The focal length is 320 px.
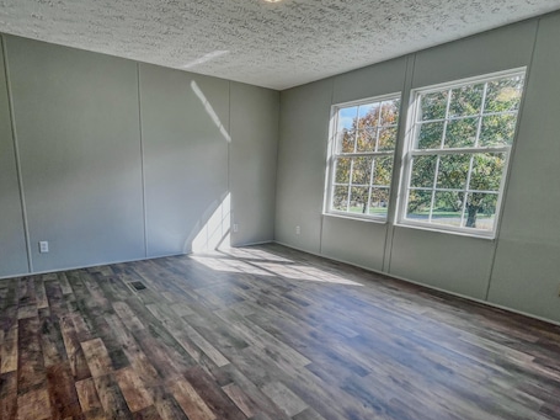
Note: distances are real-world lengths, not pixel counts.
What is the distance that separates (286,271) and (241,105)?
8.97 feet

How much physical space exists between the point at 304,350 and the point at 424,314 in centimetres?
136

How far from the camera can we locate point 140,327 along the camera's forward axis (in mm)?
2358

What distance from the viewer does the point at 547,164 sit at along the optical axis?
3.06 metres

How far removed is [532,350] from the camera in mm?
2483

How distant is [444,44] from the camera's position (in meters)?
3.63

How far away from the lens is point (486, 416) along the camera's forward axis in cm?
173

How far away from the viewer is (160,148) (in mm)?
4248

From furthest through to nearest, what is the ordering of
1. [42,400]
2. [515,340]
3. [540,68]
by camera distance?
[540,68] > [515,340] > [42,400]

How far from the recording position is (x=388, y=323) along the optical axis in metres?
2.76

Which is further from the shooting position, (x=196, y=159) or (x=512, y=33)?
(x=196, y=159)

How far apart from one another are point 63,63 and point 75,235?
197 cm

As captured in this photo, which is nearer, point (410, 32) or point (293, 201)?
point (410, 32)

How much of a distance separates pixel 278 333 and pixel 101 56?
371 cm

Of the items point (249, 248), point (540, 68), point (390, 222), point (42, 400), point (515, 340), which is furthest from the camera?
point (249, 248)

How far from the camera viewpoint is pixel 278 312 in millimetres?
2832

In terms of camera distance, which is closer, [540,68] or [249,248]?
[540,68]

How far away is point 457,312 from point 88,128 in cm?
444

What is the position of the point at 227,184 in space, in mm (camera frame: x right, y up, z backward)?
(-889, 388, -5053)

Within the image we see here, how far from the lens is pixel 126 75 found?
3.88m

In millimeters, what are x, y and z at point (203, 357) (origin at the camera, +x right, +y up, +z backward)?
(-531, -1017, -2022)

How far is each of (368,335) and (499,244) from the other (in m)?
1.70

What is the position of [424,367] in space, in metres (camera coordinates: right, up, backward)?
(0.94, -1.06, -2.14)
